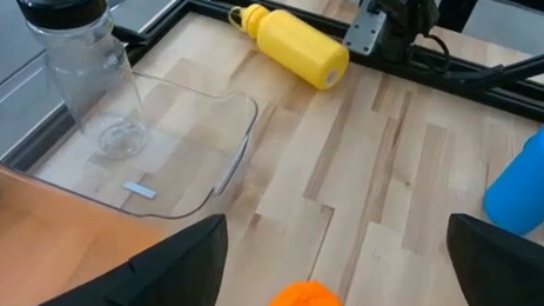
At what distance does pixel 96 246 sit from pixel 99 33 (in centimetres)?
21.8

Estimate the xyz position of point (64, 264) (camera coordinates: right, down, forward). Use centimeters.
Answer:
(-21.4, 11.5, 40.8)

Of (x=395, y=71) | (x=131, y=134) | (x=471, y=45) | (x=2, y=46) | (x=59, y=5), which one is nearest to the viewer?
(x=59, y=5)

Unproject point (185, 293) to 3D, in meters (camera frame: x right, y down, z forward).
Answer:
(-0.018, 0.029, 0.079)

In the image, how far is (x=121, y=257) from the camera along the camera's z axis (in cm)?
41.4

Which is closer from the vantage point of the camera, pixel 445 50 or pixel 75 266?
pixel 75 266

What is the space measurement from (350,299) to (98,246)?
0.275 meters

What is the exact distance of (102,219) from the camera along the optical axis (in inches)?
15.30

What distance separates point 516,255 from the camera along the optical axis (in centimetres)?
7.4

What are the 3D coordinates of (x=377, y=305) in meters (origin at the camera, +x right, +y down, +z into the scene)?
(0.112, 0.161, 0.391)

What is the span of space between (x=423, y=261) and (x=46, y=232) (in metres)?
0.419

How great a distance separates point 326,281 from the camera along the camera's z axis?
40.5 centimetres

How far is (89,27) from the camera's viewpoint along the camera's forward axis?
35.4cm

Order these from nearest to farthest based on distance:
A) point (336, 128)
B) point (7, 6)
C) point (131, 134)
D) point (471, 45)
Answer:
point (131, 134)
point (336, 128)
point (471, 45)
point (7, 6)

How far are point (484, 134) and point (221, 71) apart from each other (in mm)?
413

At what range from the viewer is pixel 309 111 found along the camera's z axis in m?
0.559

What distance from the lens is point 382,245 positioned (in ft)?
1.420

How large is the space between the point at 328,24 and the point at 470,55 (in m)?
0.262

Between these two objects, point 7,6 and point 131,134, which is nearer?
point 131,134

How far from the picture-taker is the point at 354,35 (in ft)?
2.091

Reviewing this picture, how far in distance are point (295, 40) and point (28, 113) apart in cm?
34.4

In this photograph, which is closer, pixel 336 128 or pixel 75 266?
pixel 75 266

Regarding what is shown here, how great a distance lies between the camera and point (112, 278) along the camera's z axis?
0.227ft
